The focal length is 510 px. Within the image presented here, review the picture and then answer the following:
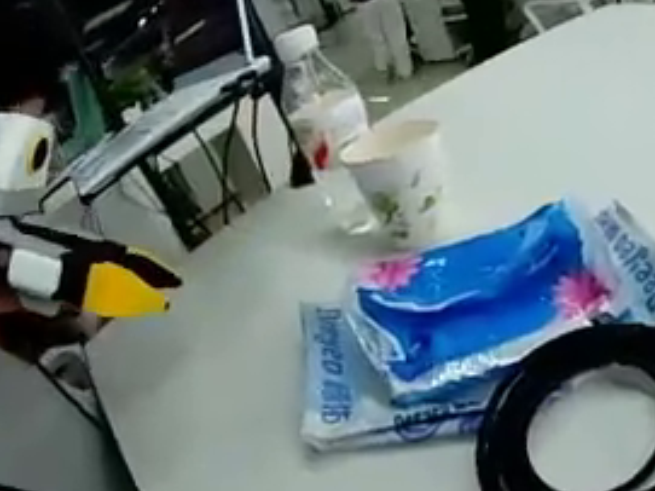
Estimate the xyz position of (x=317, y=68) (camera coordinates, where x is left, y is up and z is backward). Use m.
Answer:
(0.012, 0.136, -0.379)

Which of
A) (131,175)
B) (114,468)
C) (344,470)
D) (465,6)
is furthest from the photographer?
(465,6)

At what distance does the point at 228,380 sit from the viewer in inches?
13.50

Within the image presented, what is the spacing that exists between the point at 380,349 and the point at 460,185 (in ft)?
0.760

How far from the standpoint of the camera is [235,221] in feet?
1.981

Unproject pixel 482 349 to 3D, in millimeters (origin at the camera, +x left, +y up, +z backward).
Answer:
(-75, -51, -238)

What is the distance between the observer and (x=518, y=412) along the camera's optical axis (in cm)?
19.6

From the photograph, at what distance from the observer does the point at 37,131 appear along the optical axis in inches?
11.39

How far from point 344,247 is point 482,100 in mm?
321

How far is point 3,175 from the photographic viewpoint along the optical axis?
0.866 ft

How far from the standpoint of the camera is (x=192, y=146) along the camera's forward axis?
171.7 centimetres

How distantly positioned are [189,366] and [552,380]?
10.91 inches

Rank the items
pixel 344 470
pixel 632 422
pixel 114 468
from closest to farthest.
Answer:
pixel 632 422, pixel 344 470, pixel 114 468

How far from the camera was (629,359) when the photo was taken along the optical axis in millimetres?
194

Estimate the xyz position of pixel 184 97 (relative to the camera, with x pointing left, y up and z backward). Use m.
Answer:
(0.195, 0.199, -0.649)

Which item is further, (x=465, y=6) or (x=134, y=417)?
(x=465, y=6)

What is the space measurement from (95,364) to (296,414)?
29.3cm

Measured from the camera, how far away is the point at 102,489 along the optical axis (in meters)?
0.309

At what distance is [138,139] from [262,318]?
0.300 meters

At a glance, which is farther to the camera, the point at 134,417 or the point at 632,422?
the point at 134,417

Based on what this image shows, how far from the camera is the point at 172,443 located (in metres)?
0.314

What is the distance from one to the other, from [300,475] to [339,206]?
0.772ft

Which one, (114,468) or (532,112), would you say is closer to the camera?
(114,468)
